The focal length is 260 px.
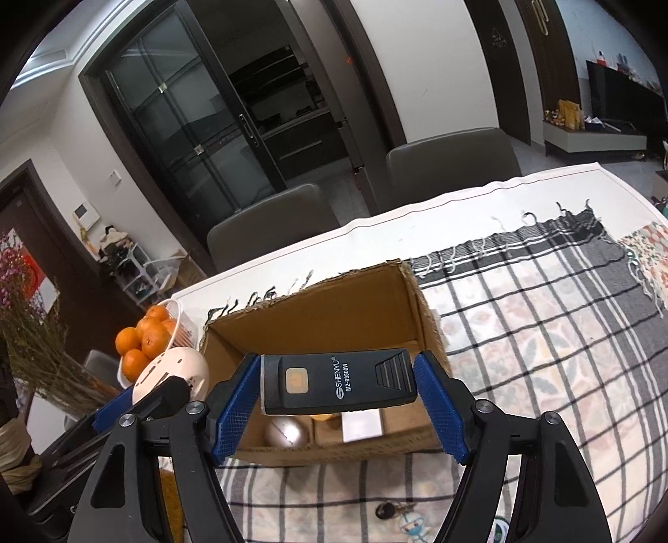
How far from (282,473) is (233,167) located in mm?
1539

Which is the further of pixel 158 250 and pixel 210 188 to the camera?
pixel 158 250

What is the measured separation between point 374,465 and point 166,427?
0.845 feet

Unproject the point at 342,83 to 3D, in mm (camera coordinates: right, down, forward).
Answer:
(28, -1148, 1112)

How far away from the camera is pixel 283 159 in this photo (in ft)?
10.03

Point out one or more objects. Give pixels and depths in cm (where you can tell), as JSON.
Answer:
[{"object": "small charm", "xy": [415, 528]}, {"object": "white card", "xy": [361, 424], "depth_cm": 25.6}, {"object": "black rectangular flashlight", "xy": [338, 382], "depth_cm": 9.8}, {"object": "toy", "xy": [171, 372]}]

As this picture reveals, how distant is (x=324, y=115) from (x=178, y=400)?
3.37 metres

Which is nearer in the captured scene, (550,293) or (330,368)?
(330,368)

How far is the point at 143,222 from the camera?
4.521ft

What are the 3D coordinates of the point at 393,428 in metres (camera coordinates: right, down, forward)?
(0.063, 0.161, 0.258)

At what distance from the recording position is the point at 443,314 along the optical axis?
34.3 centimetres

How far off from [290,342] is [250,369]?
214mm

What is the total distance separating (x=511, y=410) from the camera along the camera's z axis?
0.22m

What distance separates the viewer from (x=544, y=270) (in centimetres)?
31.1

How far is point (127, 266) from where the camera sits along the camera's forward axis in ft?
4.46

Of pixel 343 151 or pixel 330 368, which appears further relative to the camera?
pixel 343 151

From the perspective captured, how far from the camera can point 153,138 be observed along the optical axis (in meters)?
1.09

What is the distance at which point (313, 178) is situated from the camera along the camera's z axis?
119.14 inches
